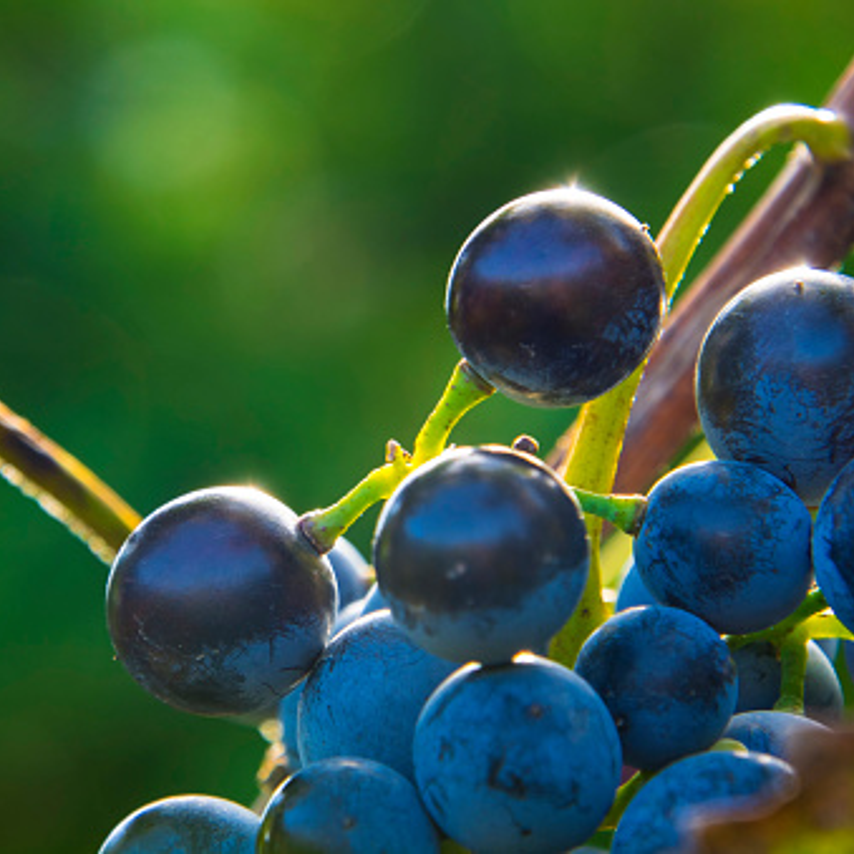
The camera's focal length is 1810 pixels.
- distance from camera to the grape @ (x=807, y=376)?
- 112 millimetres or so.
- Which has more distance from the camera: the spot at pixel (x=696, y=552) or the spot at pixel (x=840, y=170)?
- The spot at pixel (x=840, y=170).
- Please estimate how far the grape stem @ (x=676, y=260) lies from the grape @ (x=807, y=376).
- Around 12 millimetres, point to point.
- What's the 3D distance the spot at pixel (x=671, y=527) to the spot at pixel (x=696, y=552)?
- Somewhere around 2 millimetres.
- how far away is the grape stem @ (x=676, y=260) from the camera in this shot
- It's about 118 millimetres away.
